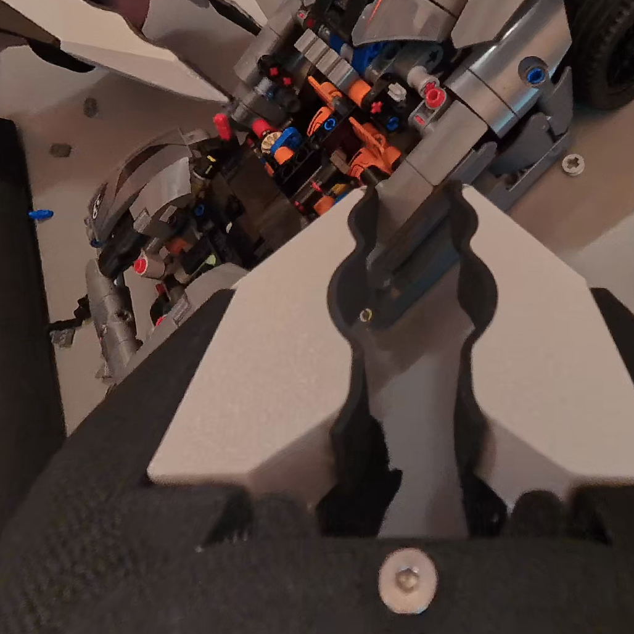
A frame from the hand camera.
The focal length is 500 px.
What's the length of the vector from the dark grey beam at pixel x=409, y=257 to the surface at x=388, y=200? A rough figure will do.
roughly 29 millimetres

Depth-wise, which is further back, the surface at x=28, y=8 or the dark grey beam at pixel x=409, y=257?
The surface at x=28, y=8 is farther.

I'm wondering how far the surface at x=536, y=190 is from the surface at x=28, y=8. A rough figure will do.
That's roughly 209 millimetres.

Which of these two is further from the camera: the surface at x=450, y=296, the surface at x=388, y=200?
I'd go with the surface at x=450, y=296.

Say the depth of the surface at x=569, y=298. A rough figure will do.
The camera is 85 millimetres from the surface at x=569, y=298.

